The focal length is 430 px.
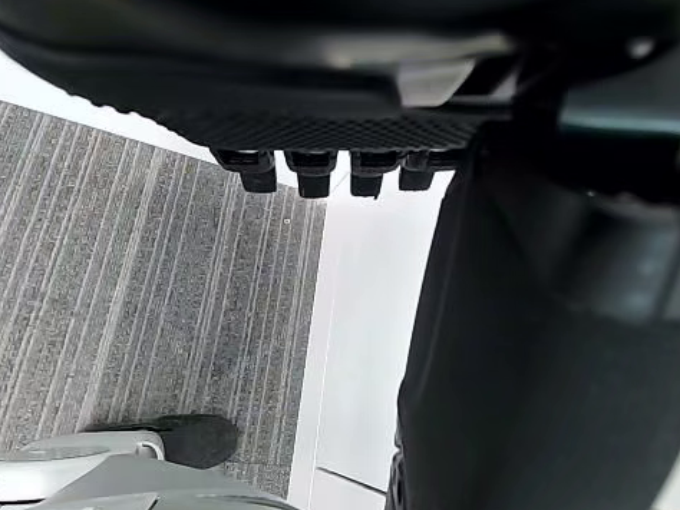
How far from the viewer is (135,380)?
0.58 metres

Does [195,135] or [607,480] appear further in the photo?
[195,135]

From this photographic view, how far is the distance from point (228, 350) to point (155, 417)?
5.05 inches

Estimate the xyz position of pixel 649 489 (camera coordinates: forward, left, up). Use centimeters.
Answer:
(5.0, -3.6, -2.7)

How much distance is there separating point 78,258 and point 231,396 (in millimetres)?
285

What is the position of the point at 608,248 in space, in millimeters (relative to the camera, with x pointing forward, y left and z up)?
(41, -25, 1)

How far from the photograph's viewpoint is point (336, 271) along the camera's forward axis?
0.63m

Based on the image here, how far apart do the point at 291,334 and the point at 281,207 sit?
0.21 m

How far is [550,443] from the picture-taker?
0.05 meters

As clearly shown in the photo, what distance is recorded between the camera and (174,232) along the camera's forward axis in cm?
65.1

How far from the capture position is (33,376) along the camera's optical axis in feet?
1.77

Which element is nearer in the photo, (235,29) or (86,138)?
(235,29)

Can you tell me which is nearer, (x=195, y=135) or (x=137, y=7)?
(x=137, y=7)

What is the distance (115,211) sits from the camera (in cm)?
62.7

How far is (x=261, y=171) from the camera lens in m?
0.13

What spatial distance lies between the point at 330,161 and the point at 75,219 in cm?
61.4

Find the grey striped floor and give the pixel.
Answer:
(73, 272)

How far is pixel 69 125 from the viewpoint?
0.64 m
